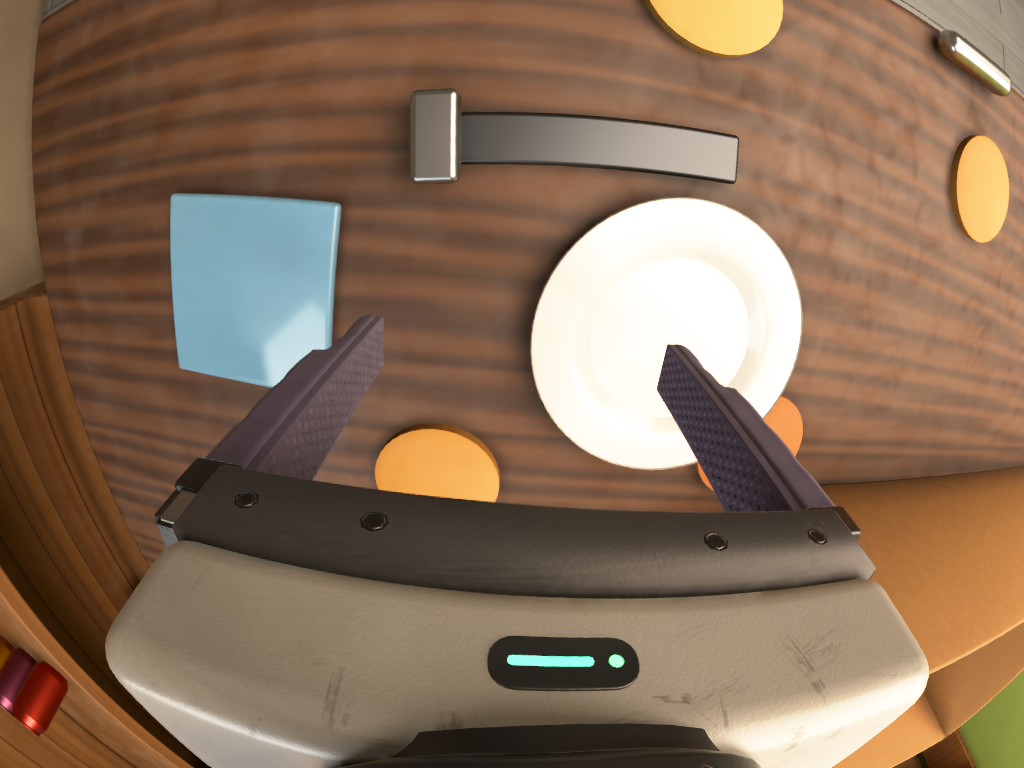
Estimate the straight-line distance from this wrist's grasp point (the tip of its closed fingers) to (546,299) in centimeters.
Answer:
6.0

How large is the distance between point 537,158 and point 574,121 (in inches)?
1.15

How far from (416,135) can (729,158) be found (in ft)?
0.567

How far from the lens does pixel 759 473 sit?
0.117m

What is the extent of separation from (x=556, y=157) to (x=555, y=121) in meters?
0.020

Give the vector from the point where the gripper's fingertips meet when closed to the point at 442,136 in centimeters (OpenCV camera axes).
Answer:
(-4.0, -10.7, -0.4)

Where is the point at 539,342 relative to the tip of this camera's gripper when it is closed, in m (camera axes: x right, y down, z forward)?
(0.010, -0.010, 0.060)

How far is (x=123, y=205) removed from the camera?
23.4 cm

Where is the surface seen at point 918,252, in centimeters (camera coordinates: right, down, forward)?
(30.8, -10.0, 24.5)

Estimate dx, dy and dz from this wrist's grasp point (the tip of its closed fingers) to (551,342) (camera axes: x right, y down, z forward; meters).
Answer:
(0.017, -0.010, 0.060)

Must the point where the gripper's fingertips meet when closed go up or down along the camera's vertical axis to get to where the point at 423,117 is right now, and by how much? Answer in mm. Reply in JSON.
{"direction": "up", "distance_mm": 117}

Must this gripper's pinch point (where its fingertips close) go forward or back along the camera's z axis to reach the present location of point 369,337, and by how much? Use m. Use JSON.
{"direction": "back", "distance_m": 0.029}

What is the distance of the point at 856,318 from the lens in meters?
0.271

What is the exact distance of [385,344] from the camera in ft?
0.932

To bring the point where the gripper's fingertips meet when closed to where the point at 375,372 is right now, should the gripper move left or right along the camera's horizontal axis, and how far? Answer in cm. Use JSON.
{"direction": "left", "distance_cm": 6.5}

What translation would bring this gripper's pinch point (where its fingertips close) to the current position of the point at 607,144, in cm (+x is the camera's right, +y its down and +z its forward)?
(4.6, -11.5, 1.6)

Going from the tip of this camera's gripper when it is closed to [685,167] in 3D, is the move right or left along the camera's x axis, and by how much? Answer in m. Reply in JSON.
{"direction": "right", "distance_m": 0.091}

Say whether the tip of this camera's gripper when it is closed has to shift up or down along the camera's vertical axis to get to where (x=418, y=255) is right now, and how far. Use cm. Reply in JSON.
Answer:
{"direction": "up", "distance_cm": 6.1}

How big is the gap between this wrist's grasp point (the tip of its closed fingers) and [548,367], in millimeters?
69

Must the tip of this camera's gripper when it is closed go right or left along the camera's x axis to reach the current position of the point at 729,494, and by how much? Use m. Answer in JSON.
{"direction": "right", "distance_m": 0.063}
